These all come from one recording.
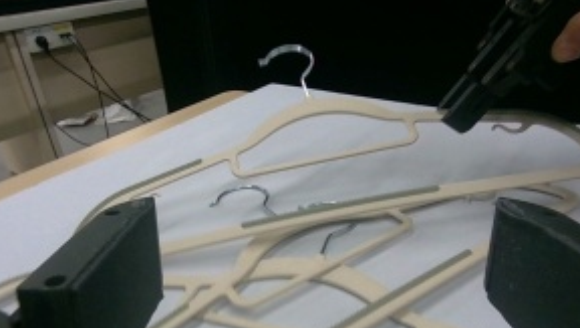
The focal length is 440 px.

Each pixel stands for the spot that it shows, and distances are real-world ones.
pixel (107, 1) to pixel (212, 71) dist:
50.2 cm
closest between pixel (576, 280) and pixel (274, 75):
pixel (576, 280)
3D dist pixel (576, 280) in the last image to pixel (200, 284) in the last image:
25.1 cm
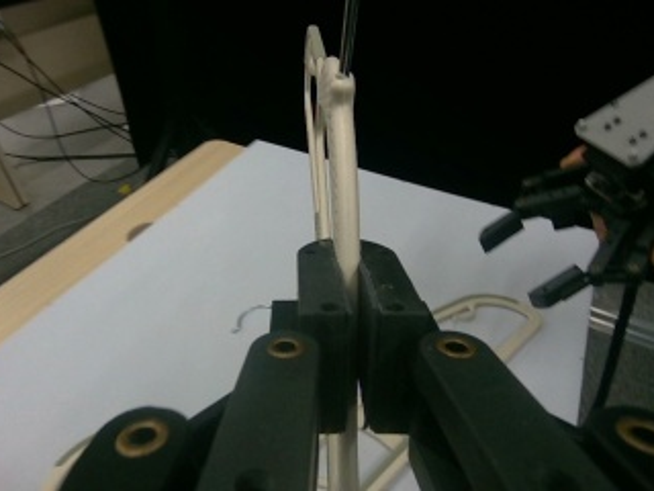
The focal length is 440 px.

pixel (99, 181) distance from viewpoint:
158.9 cm
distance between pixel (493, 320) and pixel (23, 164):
184.2 cm
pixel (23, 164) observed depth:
164.8 cm
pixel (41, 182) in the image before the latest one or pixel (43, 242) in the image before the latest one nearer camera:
pixel (43, 242) in the image before the latest one
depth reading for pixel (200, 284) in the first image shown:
29.0 cm
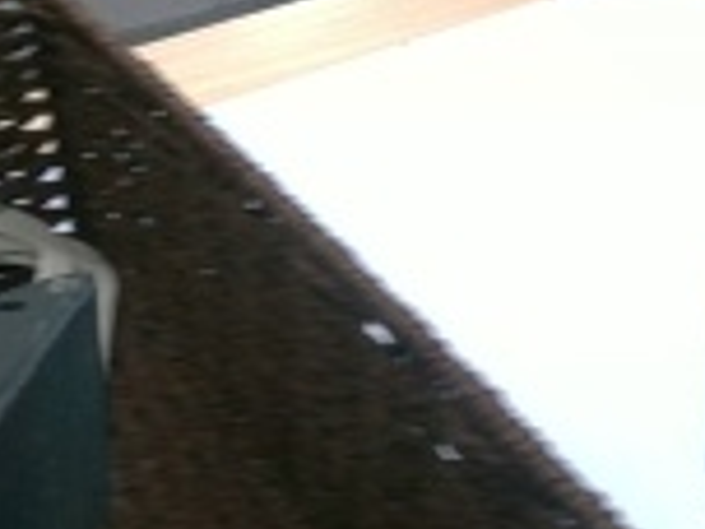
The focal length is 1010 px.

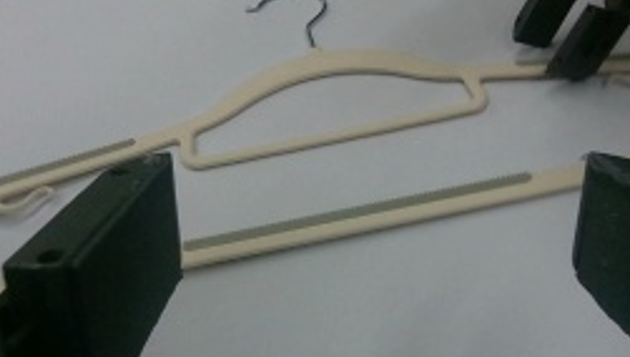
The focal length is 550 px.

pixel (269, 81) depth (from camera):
29.6 cm
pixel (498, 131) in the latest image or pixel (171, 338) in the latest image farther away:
pixel (498, 131) in the latest image
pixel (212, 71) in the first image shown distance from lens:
136.2 cm
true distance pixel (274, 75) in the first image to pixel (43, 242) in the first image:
99.2 cm
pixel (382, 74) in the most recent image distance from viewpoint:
29.1 cm
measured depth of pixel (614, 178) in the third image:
43.6 cm
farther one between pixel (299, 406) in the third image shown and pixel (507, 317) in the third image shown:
pixel (507, 317) in the third image shown
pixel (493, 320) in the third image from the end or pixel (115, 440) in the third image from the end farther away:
pixel (493, 320) in the third image from the end
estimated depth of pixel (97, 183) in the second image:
158.2 cm
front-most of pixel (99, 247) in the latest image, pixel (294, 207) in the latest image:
pixel (99, 247) in the latest image
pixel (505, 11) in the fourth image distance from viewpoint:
31.8 cm
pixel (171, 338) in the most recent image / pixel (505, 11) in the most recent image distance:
25.8 cm
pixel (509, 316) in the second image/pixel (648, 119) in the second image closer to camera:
pixel (648, 119) in the second image
